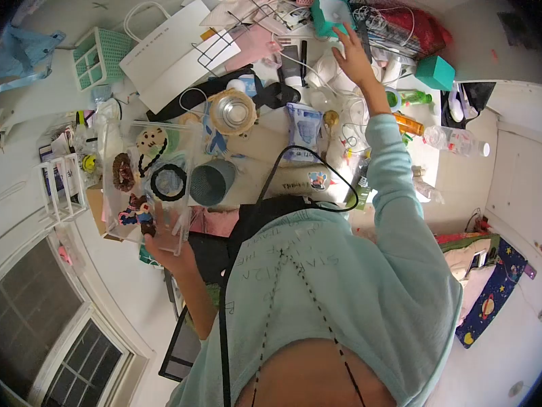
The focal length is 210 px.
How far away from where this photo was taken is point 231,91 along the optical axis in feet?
1.14

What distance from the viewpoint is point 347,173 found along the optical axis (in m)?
0.51

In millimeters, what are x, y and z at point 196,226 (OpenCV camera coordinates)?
(-490, 152, 1299)

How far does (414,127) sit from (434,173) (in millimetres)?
164

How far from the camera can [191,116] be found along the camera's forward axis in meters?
0.48

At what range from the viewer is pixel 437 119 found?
42.0 cm

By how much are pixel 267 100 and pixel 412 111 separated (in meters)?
0.40

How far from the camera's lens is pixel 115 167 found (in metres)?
0.27

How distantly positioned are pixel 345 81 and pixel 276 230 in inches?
15.61

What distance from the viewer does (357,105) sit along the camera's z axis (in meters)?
0.45

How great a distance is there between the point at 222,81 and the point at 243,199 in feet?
1.03

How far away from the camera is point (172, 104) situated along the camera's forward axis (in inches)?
17.92

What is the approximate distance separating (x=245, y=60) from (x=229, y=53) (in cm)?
4.4

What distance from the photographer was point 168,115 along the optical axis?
46.7 centimetres

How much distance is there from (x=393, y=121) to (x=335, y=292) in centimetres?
29.9

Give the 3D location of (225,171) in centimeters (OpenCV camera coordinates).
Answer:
(-11.7, -8.2, 52.7)

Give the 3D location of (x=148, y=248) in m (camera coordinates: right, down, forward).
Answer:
(-0.203, 0.074, 0.298)

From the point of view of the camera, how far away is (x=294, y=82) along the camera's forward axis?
426 millimetres
